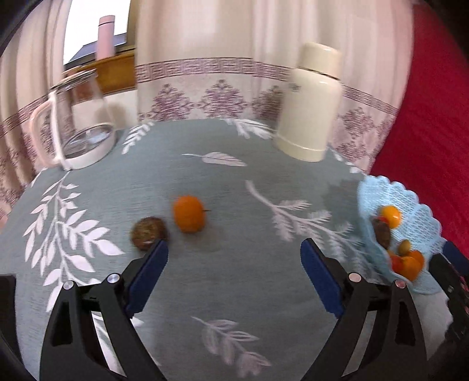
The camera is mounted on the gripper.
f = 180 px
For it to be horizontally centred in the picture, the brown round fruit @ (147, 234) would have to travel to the right.
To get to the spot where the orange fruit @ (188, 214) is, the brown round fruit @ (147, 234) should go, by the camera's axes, 0.041 m to the right, 0.020 m up and 0.014 m forward.
